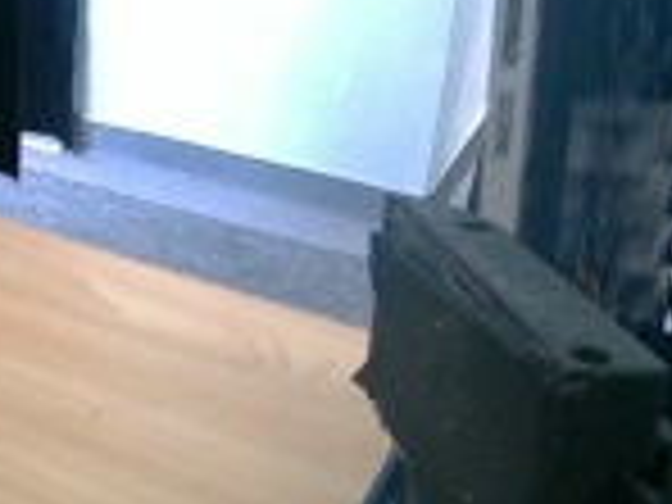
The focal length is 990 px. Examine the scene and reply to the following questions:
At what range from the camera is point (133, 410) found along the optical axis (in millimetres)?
390

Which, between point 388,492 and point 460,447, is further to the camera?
point 388,492

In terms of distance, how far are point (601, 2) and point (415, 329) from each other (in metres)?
0.13

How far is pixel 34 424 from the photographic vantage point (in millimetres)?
373

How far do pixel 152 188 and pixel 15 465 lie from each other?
5.489 feet

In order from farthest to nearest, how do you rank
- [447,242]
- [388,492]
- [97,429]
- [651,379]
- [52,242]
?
[52,242] → [97,429] → [388,492] → [447,242] → [651,379]

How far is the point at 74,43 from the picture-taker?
196.9cm

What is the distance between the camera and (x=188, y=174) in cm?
204.2

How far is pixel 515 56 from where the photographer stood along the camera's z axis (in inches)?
6.77

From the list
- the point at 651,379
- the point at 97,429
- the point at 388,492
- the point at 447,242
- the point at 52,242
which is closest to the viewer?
the point at 651,379

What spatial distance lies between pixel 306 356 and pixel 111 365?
8.5 centimetres

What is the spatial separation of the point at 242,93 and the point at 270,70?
0.258ft

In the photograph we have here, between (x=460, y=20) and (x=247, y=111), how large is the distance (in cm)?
44.2

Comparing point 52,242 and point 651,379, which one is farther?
point 52,242

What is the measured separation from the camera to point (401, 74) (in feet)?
5.96

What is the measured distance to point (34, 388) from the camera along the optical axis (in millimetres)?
393

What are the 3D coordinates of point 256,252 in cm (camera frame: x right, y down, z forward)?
(-14.9, 0.0, 181.1)

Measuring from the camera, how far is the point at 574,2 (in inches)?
7.43

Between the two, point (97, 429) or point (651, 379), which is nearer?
point (651, 379)

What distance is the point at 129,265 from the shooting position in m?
0.49

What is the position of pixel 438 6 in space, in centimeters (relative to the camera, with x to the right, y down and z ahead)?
(16.2, -41.5, 174.4)

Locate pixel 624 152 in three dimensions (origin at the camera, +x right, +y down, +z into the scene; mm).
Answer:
(66, -24, 259)
